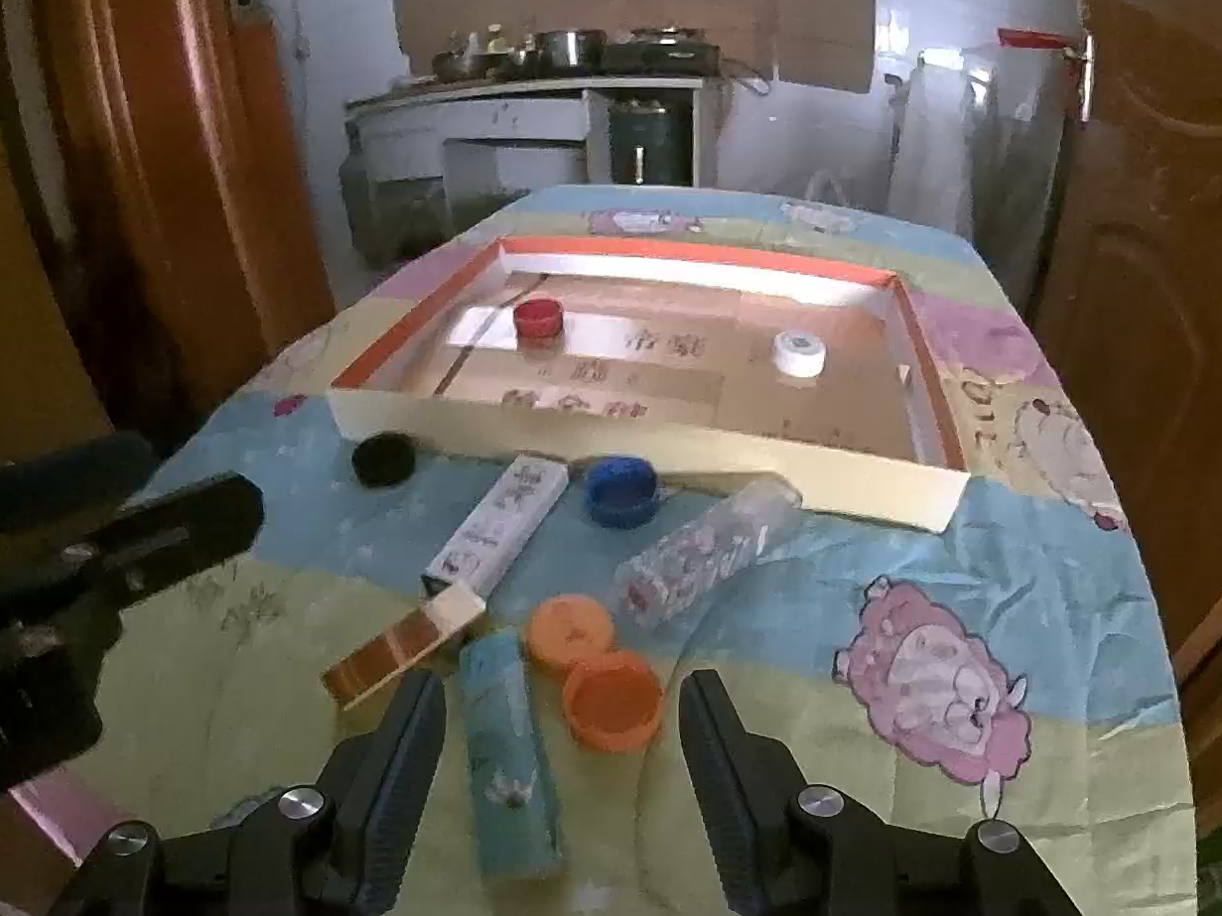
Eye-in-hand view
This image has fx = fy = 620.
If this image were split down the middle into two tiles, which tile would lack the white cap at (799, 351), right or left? left
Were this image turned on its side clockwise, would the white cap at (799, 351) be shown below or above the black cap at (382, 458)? below
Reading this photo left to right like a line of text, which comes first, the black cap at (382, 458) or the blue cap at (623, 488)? the black cap
